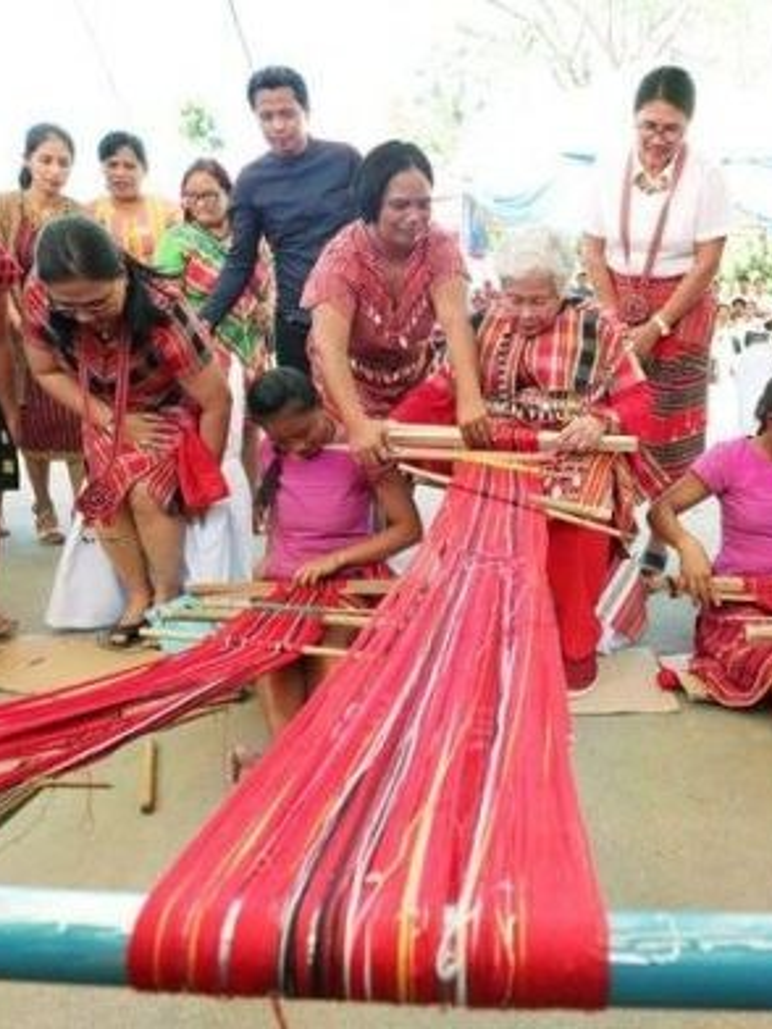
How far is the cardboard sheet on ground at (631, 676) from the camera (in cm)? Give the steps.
Opposite edges: (569, 705), (679, 700)
True span ≈ 24.1 cm
Span in pixels = √((679 - 569)² + (705 - 700)²) = 110 px
Focal length ≈ 1000 px
Depth = focal length × true span / span in pixels = 1000 × 24.1 / 110 = 219.1 cm
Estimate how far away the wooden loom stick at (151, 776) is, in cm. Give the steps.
Opposite edges: (152, 739), (148, 814)
True span ≈ 13.2 cm
Span in pixels = √((152 - 148)² + (814 - 739)²) = 75 px
Depth = focal length × true span / span in pixels = 1000 × 13.2 / 75 = 176.0 cm
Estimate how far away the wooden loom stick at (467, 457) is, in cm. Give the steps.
Opposite edges: (389, 458), (549, 461)
True span ≈ 30.9 cm
Span in pixels = √((549 - 389)² + (461 - 458)²) = 160 px
Depth = focal length × true span / span in pixels = 1000 × 30.9 / 160 = 193.1 cm
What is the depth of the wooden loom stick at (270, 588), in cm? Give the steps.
Opposite edges: (184, 589), (392, 587)
True span ≈ 38.4 cm
Span in pixels = √((392 - 184)² + (589 - 587)²) = 208 px
Depth = focal length × true span / span in pixels = 1000 × 38.4 / 208 = 184.6 cm
